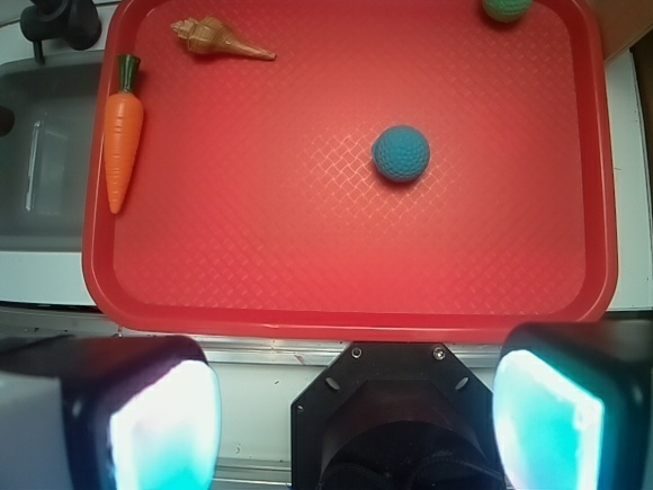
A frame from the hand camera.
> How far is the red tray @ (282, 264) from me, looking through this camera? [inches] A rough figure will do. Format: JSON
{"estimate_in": 11}
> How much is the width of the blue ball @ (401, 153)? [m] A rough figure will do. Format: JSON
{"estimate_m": 0.04}
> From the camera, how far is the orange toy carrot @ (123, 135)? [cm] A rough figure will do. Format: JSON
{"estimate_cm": 29}
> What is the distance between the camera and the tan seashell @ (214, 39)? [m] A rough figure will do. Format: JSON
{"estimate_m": 0.30}
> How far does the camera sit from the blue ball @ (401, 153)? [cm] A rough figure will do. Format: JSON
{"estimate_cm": 26}
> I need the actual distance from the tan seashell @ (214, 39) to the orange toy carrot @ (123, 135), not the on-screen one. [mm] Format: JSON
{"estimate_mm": 107}
